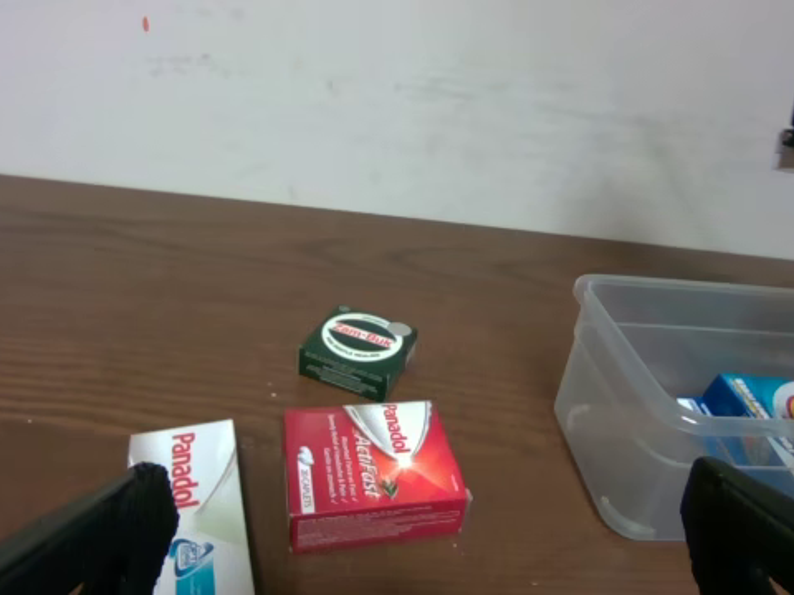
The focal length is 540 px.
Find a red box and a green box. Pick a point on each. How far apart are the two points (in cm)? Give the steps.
Red box: pixel (376, 490), depth ≈ 26.1 cm
Green box: pixel (354, 352), depth ≈ 35.8 cm
Gap across the image ≈ 6.1 cm
Depth gap = 35.8 - 26.1 = 9.7 cm
Distance = √(gap across the image² + depth gap²) = √(6.1² + 9.7²) = 11.5 cm
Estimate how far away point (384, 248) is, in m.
0.55
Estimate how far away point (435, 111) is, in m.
0.56
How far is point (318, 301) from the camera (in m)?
0.45
